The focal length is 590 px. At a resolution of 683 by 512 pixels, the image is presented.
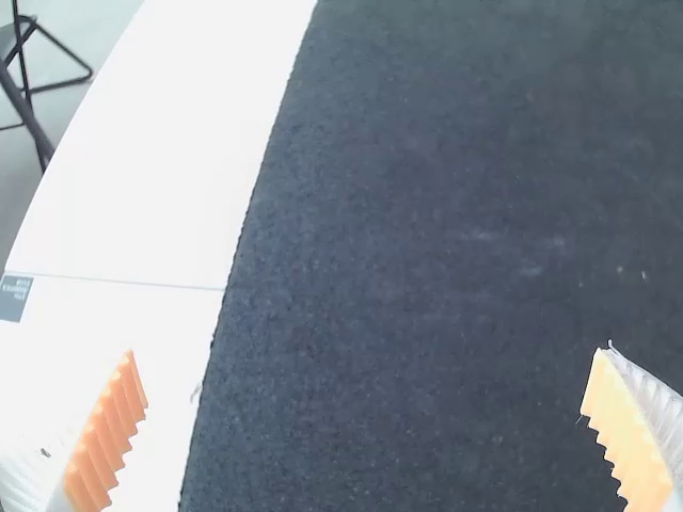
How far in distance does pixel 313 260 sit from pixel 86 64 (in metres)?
1.97

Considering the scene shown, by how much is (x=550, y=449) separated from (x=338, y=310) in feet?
0.57

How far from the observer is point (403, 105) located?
19.99 inches

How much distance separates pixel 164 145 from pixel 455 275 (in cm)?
31.5

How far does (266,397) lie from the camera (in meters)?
0.38

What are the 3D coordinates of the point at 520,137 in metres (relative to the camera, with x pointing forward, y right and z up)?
(0.476, 0.129, 0.110)

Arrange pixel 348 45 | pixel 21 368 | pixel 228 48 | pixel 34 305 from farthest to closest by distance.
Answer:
1. pixel 228 48
2. pixel 348 45
3. pixel 34 305
4. pixel 21 368

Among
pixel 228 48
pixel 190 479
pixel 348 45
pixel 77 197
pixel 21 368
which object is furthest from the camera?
pixel 228 48

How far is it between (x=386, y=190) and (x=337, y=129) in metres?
0.08

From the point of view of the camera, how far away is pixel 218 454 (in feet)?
1.18

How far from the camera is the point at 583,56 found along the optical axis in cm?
53.0

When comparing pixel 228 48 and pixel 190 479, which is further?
pixel 228 48

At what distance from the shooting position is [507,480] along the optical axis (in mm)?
335

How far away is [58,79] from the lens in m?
2.02

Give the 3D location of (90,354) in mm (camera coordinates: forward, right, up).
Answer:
(425, -225, -71)

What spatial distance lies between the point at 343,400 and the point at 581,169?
0.27 m

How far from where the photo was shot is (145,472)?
0.37m

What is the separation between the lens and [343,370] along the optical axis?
1.262ft

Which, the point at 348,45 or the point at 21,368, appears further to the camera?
the point at 348,45

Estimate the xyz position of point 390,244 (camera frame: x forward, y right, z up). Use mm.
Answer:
(432, 16, 16)

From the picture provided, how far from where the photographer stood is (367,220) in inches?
17.53

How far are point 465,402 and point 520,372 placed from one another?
4.2cm

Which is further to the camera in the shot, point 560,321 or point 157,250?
point 157,250
